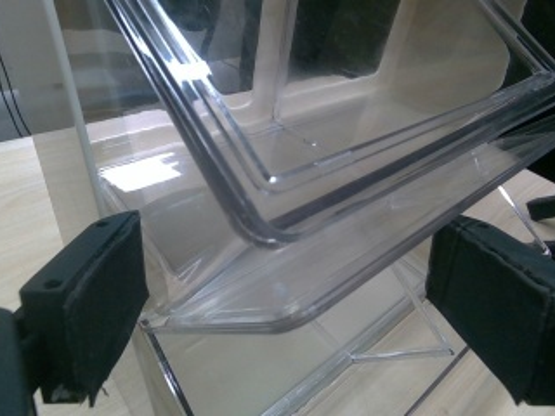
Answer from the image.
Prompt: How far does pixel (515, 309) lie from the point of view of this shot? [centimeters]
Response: Close to 7.5 centimetres.

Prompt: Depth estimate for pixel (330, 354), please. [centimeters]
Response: I'd estimate 26.6 centimetres.

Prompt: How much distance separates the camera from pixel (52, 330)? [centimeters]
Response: Close to 6.2 centimetres.

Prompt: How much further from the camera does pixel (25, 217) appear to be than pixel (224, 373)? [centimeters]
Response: The gap is 7.0 centimetres.

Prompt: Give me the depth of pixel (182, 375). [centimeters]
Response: Somewhere near 23.7 centimetres.

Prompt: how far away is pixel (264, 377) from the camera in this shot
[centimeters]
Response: 24.5 centimetres from the camera.

